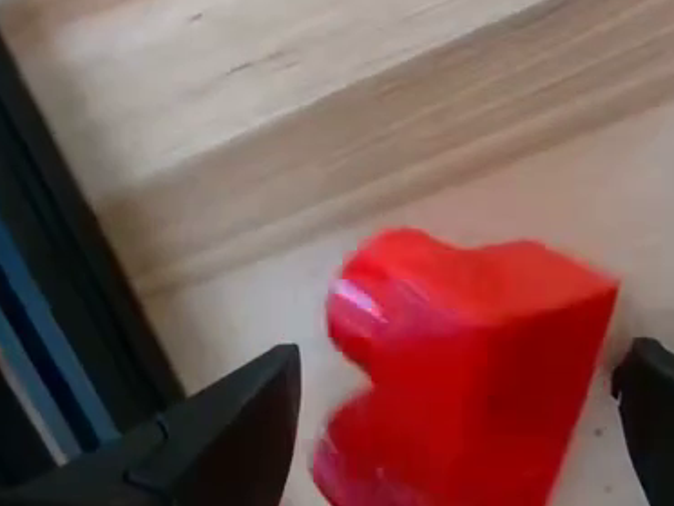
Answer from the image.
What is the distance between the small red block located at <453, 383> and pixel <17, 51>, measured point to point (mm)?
~112 millimetres
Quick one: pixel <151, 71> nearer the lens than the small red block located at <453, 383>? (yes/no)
no
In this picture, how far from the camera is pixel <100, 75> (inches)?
~4.9 inches
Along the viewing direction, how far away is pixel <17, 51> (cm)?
~12.9 centimetres
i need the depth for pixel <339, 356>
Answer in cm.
~12.4 centimetres
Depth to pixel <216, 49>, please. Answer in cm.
~11.3 centimetres
